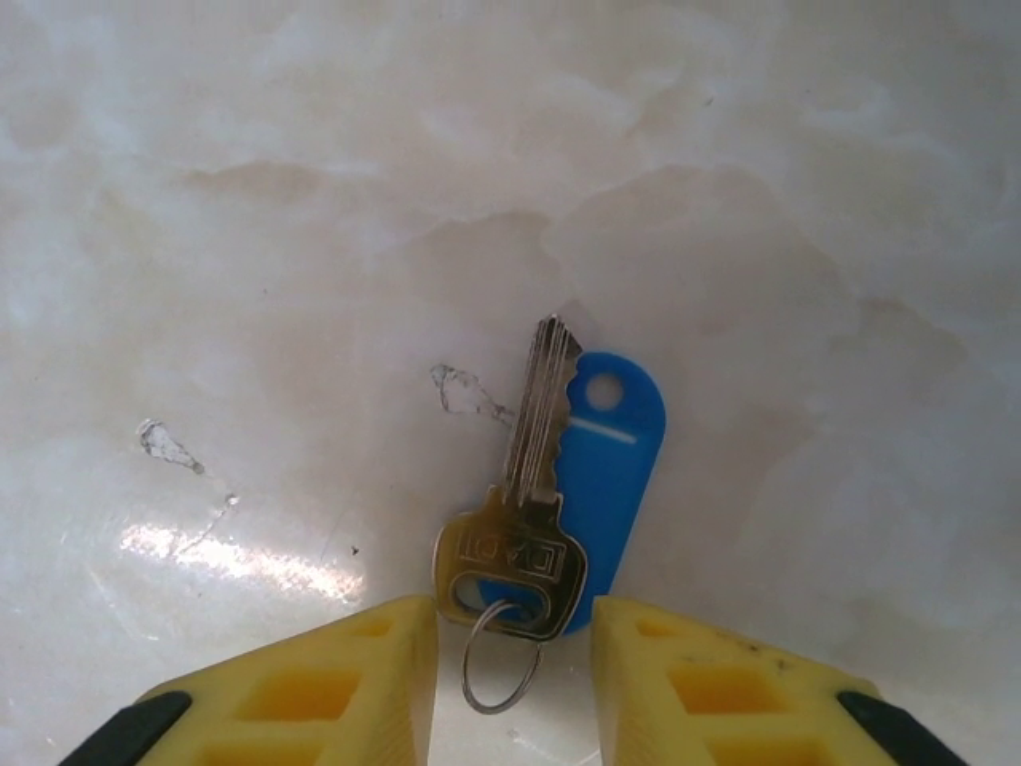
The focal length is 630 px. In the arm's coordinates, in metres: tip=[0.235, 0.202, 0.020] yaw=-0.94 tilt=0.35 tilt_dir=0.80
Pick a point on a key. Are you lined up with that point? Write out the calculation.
Key: at (514, 519)
Spot straight below the gripper: (518, 599)
Error right in the picture ≈ 0.000 m
Error up in the picture ≈ 0.014 m
Picture right, in the arm's axes = (cos(yaw), sin(yaw)) = (cos(-0.94), sin(-0.94)) = (0.590, -0.808)
Picture up, in the arm's axes = (-sin(yaw), cos(yaw)) = (0.808, 0.590)
Move = error right × picture right + error up × picture up = 0.000 × (0.590, -0.808) + 0.014 × (0.808, 0.590) = (0.011, 0.008) m
New position = tip + move = (0.235, 0.202) + (0.011, 0.008) = (0.246, 0.210) m
Distance to move = √(0.011² + 0.008²) = 0.014 m
Lined up (within 0.02 m)? 0.014 < 0.02, so yes
